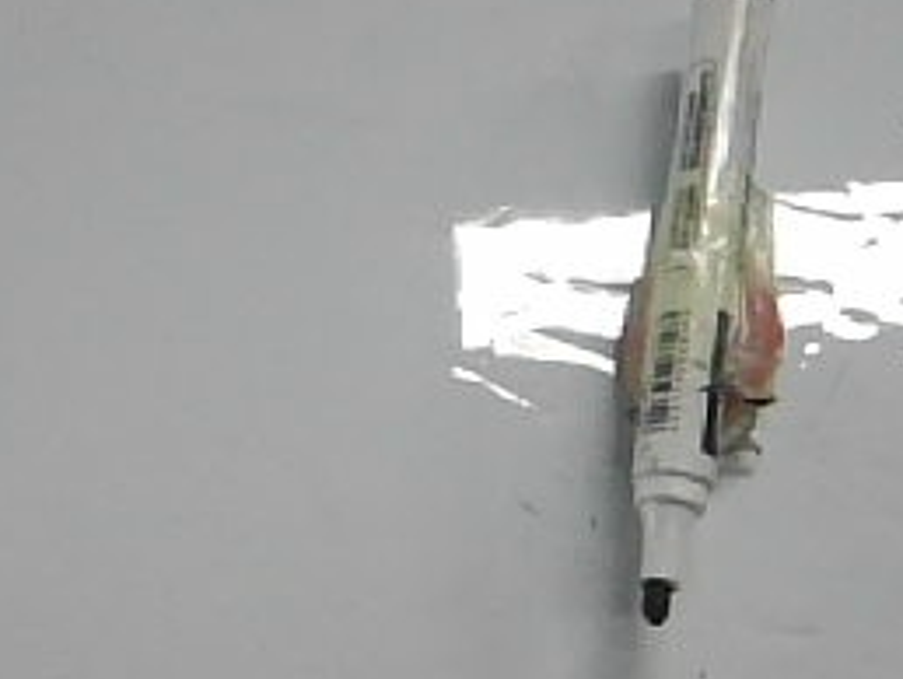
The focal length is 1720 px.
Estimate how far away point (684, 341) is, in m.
0.30
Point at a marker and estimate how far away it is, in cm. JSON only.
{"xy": [691, 302], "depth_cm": 30.1}
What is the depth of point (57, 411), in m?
0.32
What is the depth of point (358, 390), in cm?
32.3
